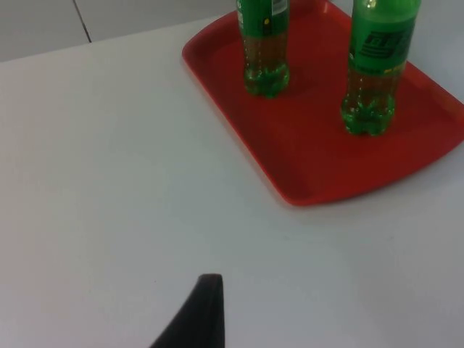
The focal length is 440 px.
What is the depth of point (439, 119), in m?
0.54
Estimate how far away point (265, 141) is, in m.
0.54
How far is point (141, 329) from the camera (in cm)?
40.8
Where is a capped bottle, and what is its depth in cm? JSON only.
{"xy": [377, 65], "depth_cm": 45.4}
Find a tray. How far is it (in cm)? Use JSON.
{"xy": [304, 188], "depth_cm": 49.1}
